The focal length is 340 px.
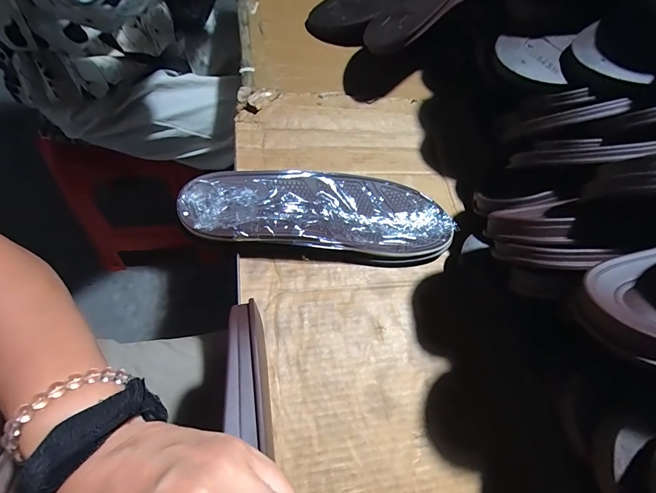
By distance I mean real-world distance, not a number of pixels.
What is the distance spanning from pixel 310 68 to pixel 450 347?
39.3 cm

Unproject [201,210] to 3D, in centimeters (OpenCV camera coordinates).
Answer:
(-11.8, -3.3, 31.9)

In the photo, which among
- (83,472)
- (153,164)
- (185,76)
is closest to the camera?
(83,472)

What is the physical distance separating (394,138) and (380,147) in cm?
2.6

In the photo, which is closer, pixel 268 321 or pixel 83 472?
pixel 83 472

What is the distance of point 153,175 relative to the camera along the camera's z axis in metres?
0.780

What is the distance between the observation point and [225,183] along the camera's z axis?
1.100ft

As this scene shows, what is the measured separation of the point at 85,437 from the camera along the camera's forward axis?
0.547ft

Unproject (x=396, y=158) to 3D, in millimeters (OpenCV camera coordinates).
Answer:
(87, -111, 432)

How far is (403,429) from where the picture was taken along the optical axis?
0.287 metres

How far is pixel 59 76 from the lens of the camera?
1.808 ft

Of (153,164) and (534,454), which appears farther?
(153,164)

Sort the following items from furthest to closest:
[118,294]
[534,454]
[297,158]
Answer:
1. [118,294]
2. [297,158]
3. [534,454]

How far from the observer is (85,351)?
0.230m

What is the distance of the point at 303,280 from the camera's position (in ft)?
1.101

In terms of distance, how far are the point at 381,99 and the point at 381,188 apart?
148 millimetres

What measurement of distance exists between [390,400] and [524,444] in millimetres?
109

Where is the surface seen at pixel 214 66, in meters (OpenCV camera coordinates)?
(-0.262, -0.414, 0.788)

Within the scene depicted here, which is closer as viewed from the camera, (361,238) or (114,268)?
(361,238)

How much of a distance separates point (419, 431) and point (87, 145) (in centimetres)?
80.2

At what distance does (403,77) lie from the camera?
49.2 cm

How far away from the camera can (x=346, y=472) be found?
26.6 centimetres

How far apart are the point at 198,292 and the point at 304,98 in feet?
2.898
